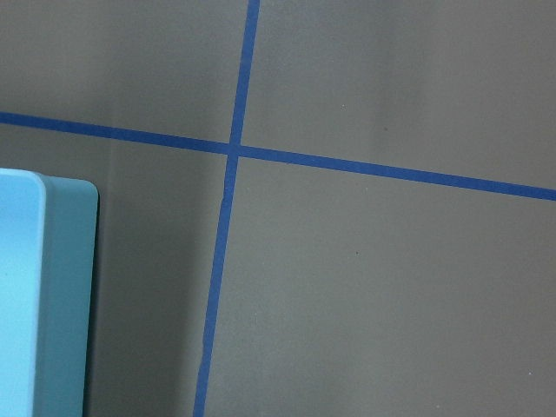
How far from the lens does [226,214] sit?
374 millimetres

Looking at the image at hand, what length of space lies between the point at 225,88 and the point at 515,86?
0.269m

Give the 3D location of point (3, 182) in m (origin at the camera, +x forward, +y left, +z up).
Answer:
(0.363, 0.250, 0.022)

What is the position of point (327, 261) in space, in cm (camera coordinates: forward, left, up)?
(38.0, -4.6, -5.1)

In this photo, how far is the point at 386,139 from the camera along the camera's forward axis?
1.221 feet

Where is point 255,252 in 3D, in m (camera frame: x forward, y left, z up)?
(0.377, 0.021, -0.043)

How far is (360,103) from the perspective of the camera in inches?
14.54

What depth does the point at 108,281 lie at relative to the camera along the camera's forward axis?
376 millimetres

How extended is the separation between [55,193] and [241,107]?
0.171m

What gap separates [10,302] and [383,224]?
35.5 centimetres

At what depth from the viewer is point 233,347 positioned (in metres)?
0.384

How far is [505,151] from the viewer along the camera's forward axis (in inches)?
14.79

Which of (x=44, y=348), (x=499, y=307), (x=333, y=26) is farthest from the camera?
(x=499, y=307)

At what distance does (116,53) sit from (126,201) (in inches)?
5.29

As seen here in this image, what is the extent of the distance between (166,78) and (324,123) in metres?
0.150

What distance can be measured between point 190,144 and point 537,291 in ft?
1.180

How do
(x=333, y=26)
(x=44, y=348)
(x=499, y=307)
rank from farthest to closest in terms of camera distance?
(x=499, y=307) → (x=333, y=26) → (x=44, y=348)

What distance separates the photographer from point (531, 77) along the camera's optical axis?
0.371 metres

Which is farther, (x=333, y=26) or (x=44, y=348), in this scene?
(x=333, y=26)

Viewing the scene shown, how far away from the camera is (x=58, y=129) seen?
14.35 inches

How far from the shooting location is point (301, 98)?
368 mm

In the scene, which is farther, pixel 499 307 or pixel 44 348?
pixel 499 307
